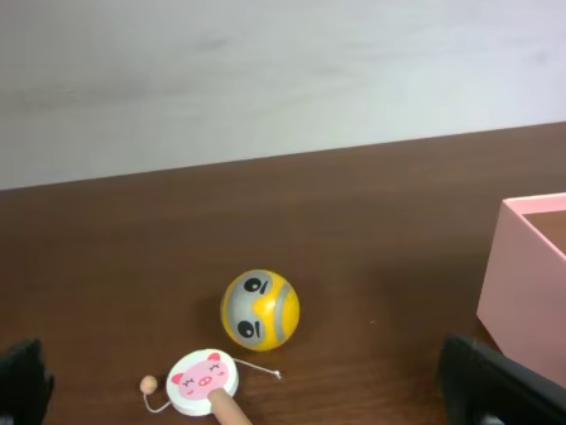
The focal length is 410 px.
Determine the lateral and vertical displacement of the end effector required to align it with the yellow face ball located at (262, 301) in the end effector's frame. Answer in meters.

right 0.010 meters, down 0.105 meters

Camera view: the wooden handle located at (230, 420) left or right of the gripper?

left

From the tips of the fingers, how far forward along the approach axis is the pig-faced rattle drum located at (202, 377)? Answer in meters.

0.134 meters

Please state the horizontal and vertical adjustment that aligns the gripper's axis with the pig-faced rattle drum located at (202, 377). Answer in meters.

left 0.031 meters, down 0.155 meters

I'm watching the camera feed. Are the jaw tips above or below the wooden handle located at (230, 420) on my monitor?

above

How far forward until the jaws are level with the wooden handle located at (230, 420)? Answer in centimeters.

10.0 centimeters

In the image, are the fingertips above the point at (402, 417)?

yes

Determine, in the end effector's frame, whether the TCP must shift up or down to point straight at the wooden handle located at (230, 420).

down

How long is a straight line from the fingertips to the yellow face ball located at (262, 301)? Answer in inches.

7.4 inches

